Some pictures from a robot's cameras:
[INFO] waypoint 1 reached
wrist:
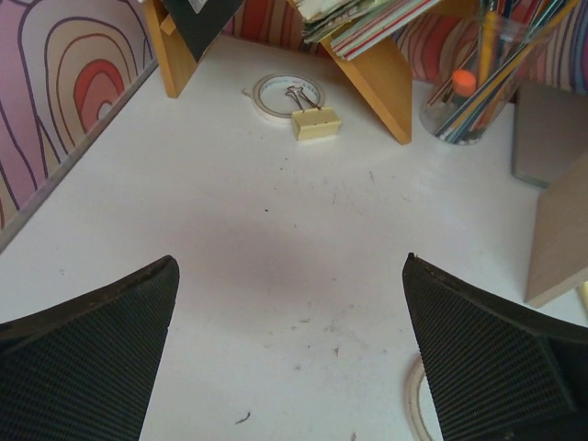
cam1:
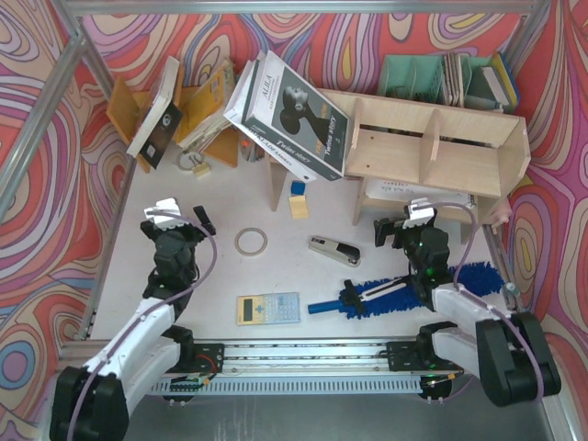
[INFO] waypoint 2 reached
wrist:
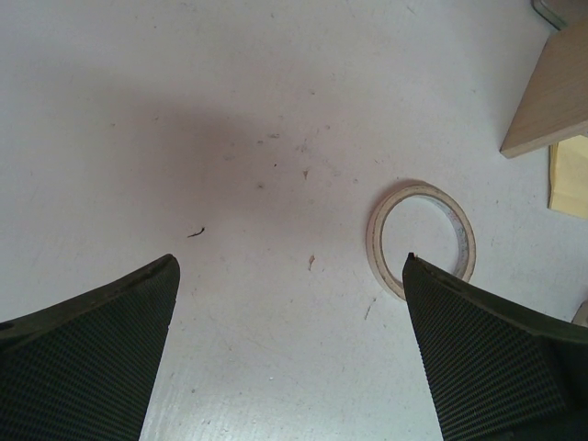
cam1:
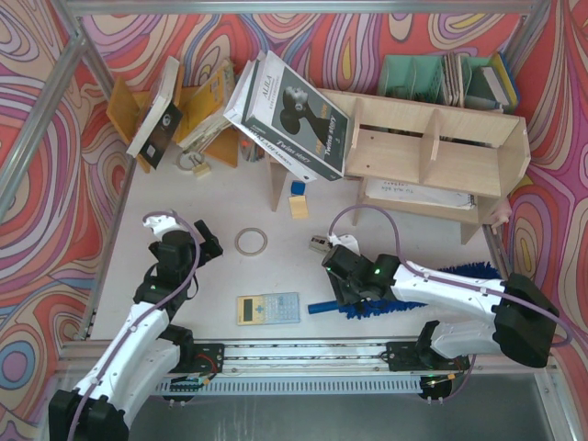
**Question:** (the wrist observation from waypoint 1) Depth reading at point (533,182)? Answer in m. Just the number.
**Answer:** 0.418

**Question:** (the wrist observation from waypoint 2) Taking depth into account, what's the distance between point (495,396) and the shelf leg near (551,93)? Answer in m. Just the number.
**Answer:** 0.314

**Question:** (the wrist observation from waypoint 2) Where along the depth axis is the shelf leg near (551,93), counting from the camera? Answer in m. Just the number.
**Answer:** 0.301

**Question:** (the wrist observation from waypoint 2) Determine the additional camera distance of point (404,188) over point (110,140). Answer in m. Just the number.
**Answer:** 0.051

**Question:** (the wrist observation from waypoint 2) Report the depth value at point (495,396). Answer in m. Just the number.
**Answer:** 0.084

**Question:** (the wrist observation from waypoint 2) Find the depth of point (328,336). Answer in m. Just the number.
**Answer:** 0.250

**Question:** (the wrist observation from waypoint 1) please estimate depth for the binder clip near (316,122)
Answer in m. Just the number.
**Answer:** 0.412

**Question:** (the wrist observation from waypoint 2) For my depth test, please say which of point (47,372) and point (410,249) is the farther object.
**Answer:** point (410,249)

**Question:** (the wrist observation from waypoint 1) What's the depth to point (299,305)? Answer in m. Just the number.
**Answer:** 0.310

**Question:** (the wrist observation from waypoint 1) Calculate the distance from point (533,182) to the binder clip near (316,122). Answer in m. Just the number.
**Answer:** 0.264

